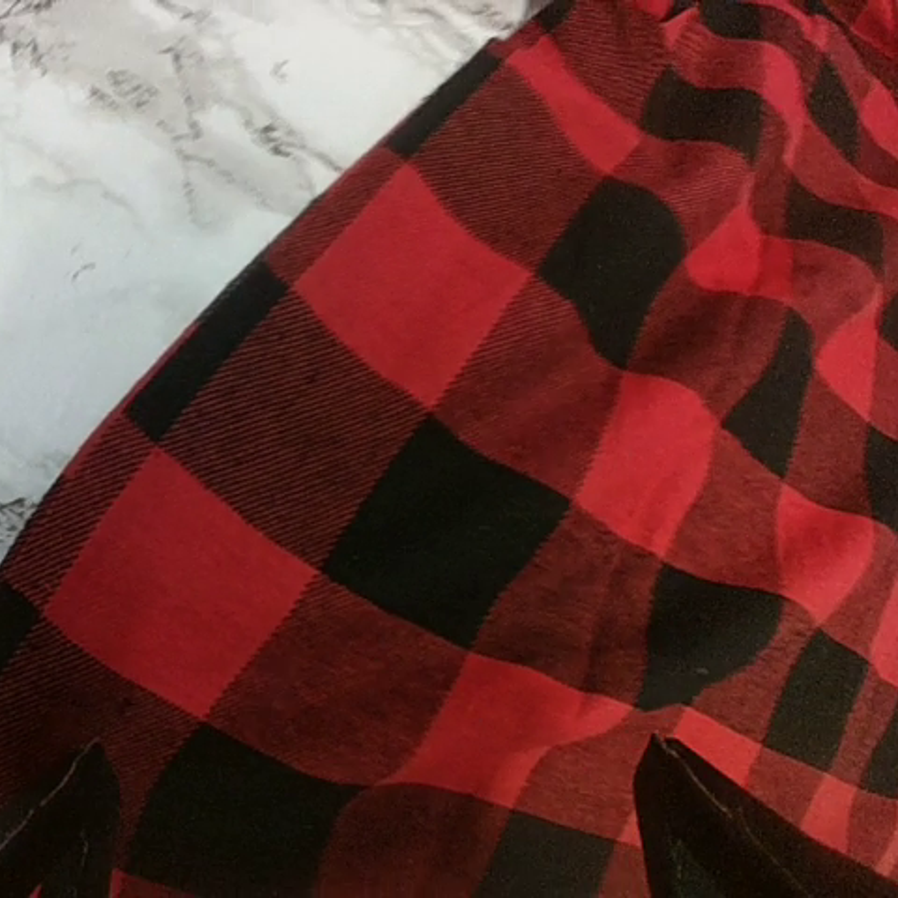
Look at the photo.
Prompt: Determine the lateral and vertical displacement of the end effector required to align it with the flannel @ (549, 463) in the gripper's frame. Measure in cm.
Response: 3.8cm to the right; 3.0cm up

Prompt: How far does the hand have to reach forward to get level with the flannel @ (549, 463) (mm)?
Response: 61mm

